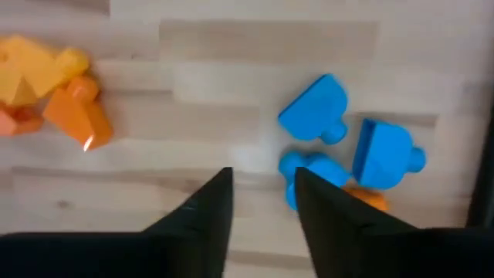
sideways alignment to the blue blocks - right 0.052 metres
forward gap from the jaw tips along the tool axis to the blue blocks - 0.134 metres
